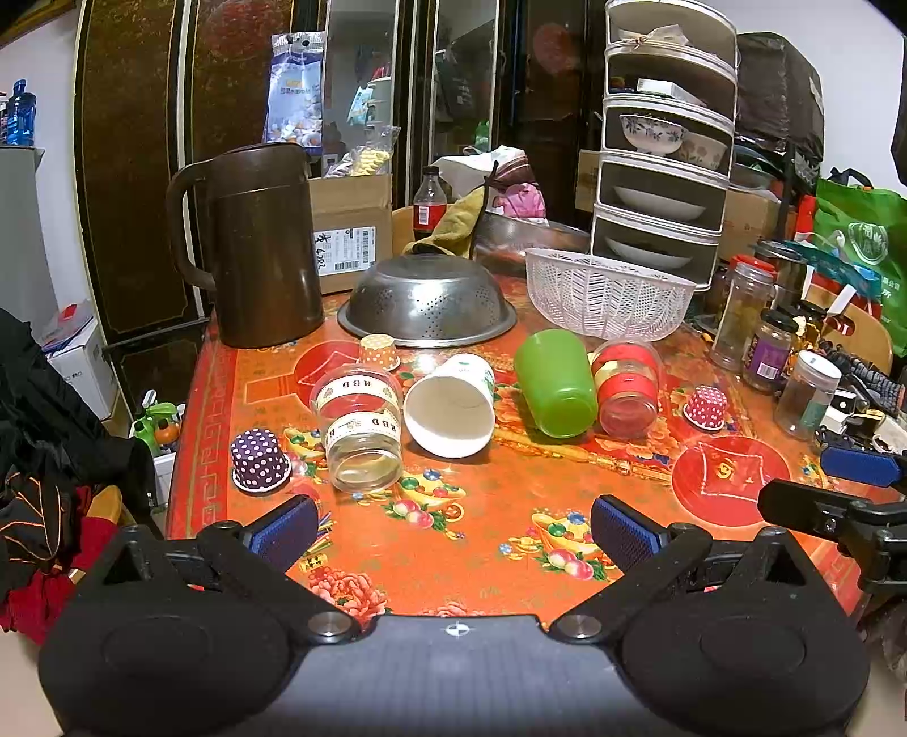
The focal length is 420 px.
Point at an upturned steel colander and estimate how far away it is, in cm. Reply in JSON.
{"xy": [428, 300], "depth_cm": 51.1}
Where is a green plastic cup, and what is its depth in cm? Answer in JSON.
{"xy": [559, 382], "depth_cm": 33.8}
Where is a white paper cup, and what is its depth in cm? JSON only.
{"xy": [450, 406], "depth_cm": 31.8}
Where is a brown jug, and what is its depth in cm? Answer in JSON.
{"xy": [258, 243], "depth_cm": 44.6}
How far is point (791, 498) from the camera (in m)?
0.121
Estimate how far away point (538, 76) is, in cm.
102.4
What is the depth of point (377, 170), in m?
0.623
